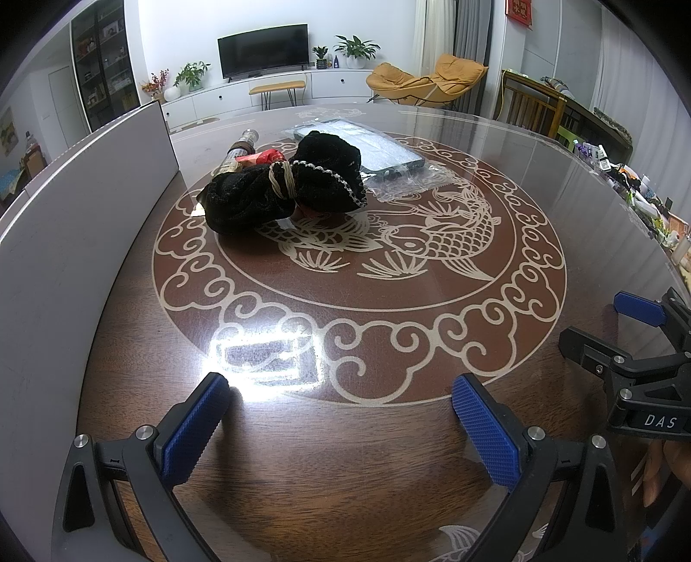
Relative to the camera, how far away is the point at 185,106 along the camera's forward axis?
90.44 inches

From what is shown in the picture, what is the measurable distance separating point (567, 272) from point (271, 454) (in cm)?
26.9

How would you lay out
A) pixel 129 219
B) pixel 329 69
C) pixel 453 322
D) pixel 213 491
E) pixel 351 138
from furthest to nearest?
pixel 329 69 > pixel 351 138 > pixel 129 219 > pixel 453 322 > pixel 213 491

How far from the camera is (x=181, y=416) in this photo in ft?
0.26

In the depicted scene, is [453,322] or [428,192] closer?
[453,322]

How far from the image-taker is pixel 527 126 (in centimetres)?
150.8

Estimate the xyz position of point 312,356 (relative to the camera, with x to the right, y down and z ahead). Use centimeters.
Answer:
(-1.4, 3.1, 13.9)

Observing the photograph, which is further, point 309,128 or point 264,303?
point 309,128

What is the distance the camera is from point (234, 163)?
24.3 cm

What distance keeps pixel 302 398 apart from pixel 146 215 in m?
0.26

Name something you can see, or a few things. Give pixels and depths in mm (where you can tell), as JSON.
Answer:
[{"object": "clear plastic bag", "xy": [372, 151]}, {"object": "round glass-topped table", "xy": [346, 432]}, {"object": "black velvet pouch", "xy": [281, 186], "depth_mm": 167}, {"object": "tall grey-white panel", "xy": [87, 216]}, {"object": "red packet", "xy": [264, 158]}, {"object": "small bottle", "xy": [240, 149], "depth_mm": 258}]

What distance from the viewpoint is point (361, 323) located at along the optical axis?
0.15 metres

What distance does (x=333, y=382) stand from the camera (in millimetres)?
131

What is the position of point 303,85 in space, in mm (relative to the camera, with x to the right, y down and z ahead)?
(-357, -2132, 2035)

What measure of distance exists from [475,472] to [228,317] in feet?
0.54

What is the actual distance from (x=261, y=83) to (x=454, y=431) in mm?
3453

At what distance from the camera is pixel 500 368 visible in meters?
0.13

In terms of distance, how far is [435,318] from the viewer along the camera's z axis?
15.3cm
